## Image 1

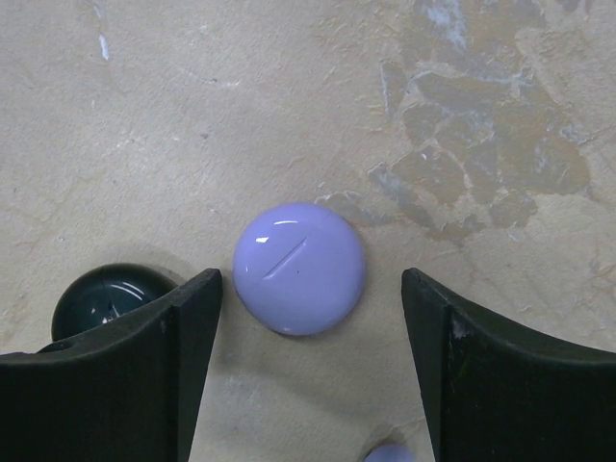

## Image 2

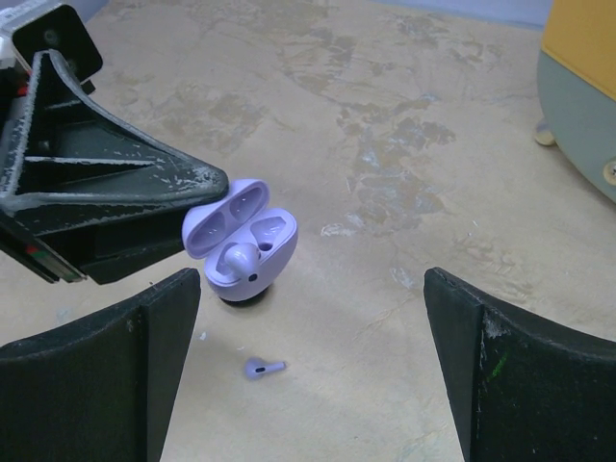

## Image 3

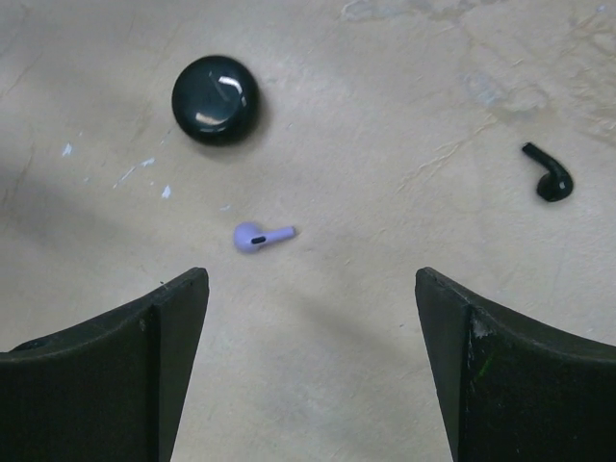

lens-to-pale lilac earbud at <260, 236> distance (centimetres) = 20.0
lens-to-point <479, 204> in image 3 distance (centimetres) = 19.7
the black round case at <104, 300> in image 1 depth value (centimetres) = 13.4
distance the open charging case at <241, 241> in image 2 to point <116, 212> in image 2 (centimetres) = 5.2
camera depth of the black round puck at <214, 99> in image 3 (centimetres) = 19.6
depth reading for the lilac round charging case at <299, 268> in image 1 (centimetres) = 13.7
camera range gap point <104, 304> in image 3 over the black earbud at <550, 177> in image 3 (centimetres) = 3.7
